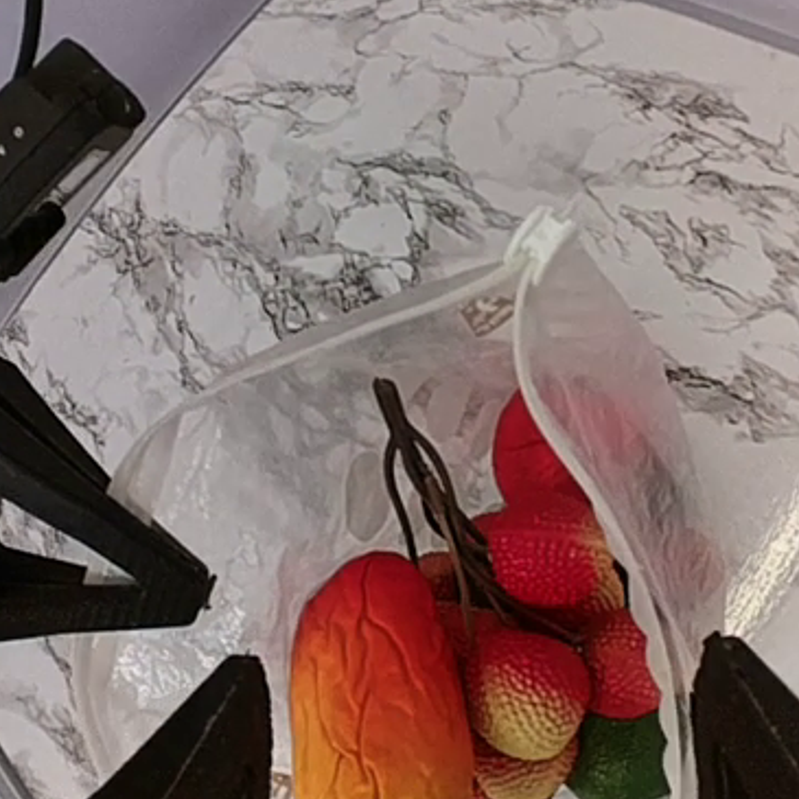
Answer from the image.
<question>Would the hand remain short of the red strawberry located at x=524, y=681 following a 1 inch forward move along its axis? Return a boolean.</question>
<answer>True</answer>
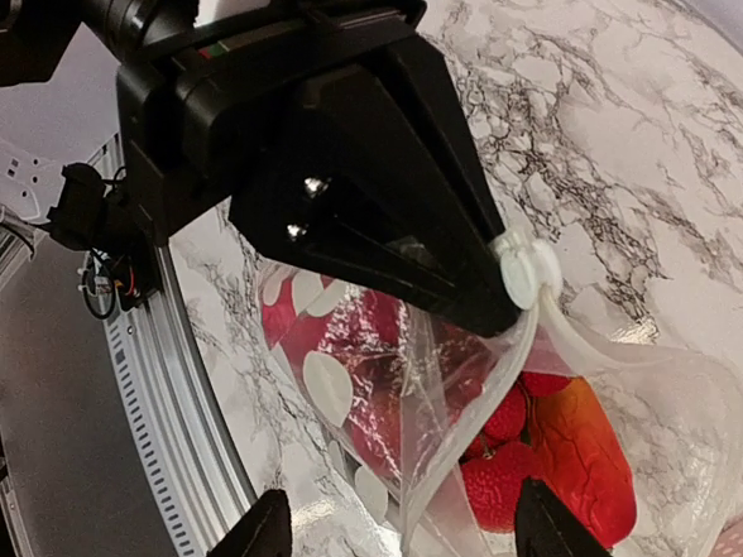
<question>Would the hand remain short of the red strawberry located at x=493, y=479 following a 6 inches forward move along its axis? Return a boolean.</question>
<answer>False</answer>
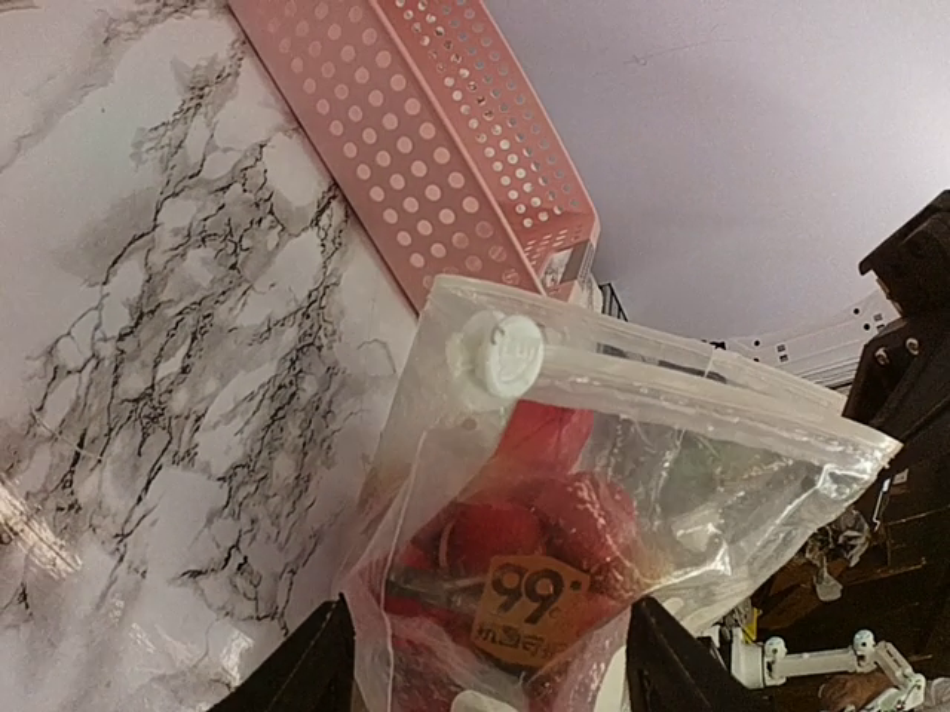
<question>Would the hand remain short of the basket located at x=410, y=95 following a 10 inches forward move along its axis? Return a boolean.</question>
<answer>False</answer>
